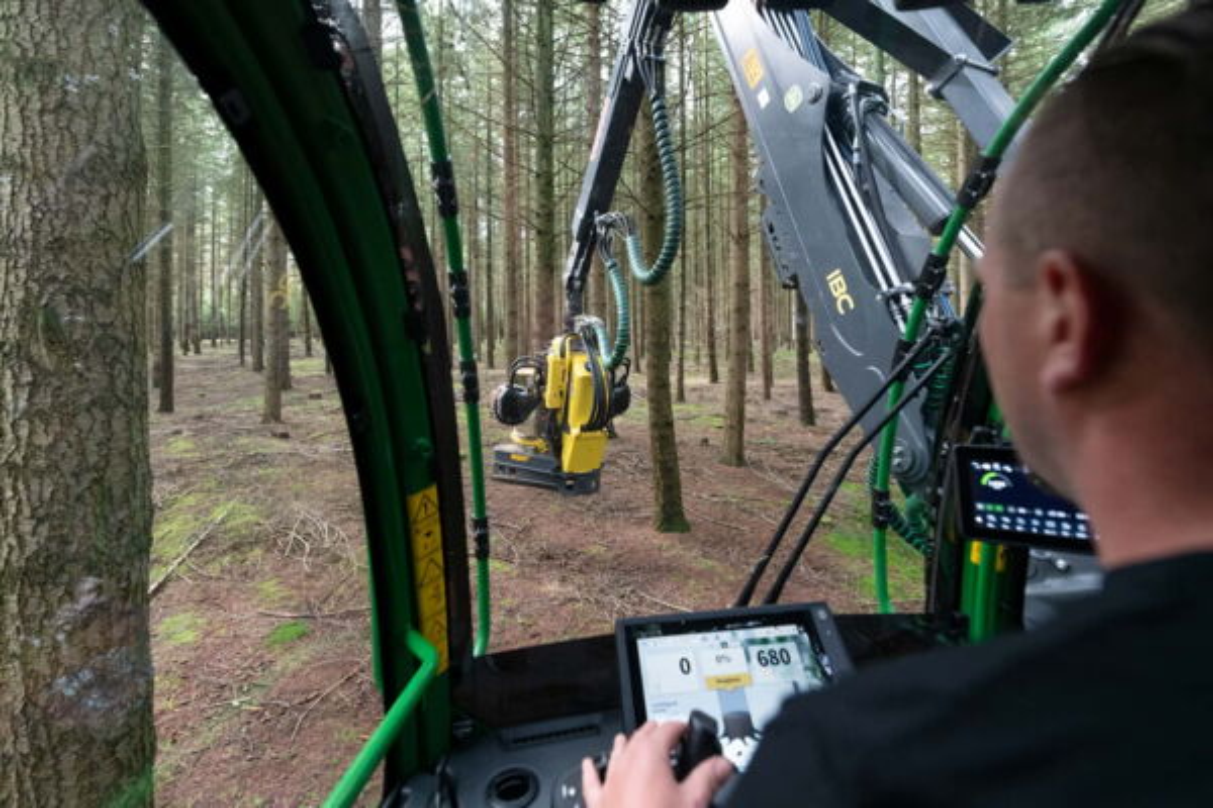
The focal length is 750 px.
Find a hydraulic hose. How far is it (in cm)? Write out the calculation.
Location: (815, 471)
Opposite edges: (734, 607), (922, 340)
Size in pixels = √((922 - 734)² + (607 - 340)²) = 327 px
Physical size ≈ 55.2 cm
Depth = focal length · physical size / size in pixels = 750 · 55.2 / 327 = 126.6 cm
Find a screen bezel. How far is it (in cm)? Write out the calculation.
Location: (722, 621)
Opposite edges: (619, 659), (835, 625)
Size in pixels = √((835 - 619)² + (659 - 625)²) = 219 px
Physical size ≈ 31.0 cm
Depth = focal length · physical size / size in pixels = 750 · 31.0 / 219 = 106.2 cm
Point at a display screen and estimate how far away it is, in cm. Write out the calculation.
Location: (726, 667)
Opposite edges: (621, 681), (846, 651)
Size in pixels = √((846 - 621)² + (681 - 651)²) = 227 px
Physical size ≈ 31.5 cm
Depth = focal length · physical size / size in pixels = 750 · 31.5 / 227 = 104.1 cm
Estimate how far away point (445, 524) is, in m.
1.156
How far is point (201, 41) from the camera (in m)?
0.770
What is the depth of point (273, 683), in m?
1.247
